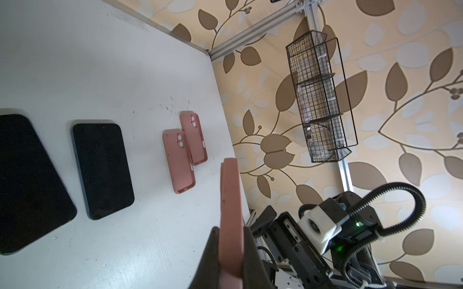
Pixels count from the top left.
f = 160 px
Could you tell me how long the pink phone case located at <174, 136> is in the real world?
15.8cm
